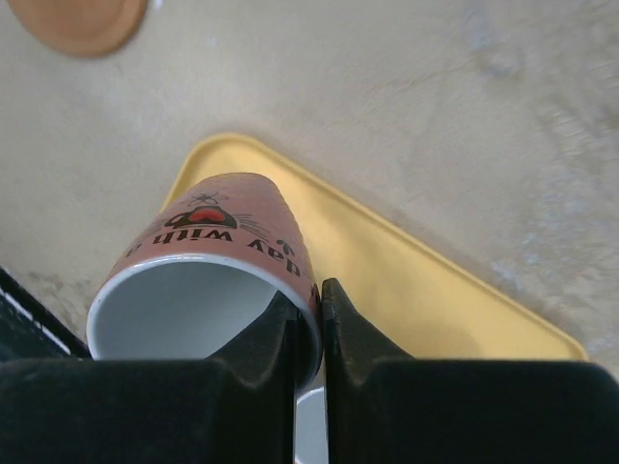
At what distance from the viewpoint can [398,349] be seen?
0.267 ft

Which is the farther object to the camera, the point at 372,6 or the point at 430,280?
the point at 430,280

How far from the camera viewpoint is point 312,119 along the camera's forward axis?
10.04 inches

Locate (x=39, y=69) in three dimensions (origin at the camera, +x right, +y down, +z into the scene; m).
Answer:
(-0.172, -0.103, 0.265)

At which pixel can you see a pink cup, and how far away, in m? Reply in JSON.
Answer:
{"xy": [224, 236], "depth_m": 0.113}

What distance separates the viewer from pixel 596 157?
24.2 cm

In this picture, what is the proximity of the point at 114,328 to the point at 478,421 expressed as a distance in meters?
0.120

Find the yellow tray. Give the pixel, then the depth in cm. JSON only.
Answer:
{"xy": [434, 298], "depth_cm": 28.1}

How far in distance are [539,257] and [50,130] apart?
1.098ft

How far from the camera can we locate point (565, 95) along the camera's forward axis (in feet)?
0.767

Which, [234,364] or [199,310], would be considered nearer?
[234,364]

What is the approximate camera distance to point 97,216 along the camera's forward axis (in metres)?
0.294

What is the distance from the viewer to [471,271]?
0.274 m

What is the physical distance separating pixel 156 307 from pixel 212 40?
0.566ft

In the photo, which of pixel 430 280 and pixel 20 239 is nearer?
pixel 430 280

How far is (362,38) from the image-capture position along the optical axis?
23.7 cm

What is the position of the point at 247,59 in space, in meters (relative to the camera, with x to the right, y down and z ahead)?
(-0.037, -0.103, 0.248)

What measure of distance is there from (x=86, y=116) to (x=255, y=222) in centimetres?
20.7

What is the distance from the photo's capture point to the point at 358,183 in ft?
0.867
